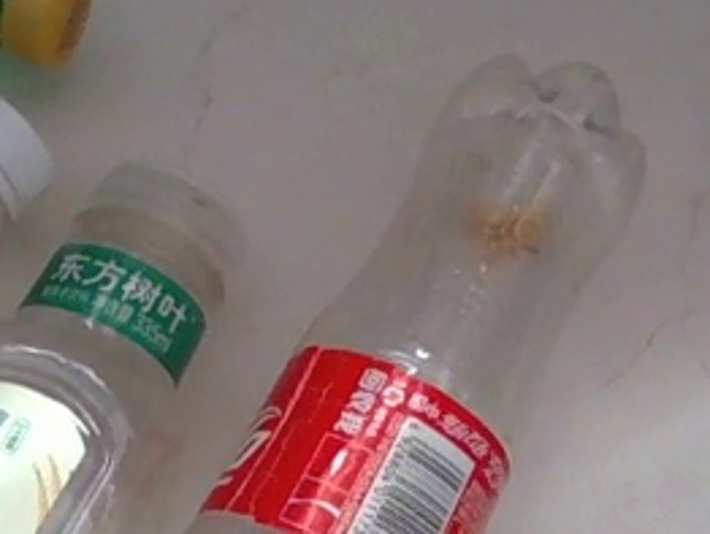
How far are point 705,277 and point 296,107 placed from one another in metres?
0.142

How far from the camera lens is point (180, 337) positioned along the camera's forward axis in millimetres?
257

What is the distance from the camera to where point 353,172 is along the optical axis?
33.6 centimetres

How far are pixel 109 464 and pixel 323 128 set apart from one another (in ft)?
0.499

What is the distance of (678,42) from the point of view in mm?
391

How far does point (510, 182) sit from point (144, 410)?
0.374 ft

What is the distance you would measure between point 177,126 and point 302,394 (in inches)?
4.84

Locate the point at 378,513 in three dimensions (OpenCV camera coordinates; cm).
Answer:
(0.5, 5.2, 22.0)

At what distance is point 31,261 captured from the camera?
11.87 inches

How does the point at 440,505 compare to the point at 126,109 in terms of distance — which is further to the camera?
the point at 126,109

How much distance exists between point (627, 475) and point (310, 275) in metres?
0.109

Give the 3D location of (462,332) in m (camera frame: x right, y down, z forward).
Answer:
(0.025, 0.015, 0.251)

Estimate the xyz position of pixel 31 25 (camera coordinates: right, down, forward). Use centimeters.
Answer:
(-8.2, -6.1, 29.6)

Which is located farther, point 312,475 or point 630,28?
point 630,28

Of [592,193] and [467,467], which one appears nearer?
[467,467]

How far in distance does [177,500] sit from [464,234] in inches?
3.95

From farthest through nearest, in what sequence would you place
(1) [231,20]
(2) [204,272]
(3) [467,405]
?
(1) [231,20] → (2) [204,272] → (3) [467,405]

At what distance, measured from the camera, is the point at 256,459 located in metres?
0.231

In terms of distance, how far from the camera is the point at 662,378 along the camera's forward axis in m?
0.319

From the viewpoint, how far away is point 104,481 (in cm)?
21.9

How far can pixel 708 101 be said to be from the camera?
1.244ft

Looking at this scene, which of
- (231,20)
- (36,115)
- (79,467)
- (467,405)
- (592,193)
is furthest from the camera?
(231,20)

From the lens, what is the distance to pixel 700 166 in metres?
0.364
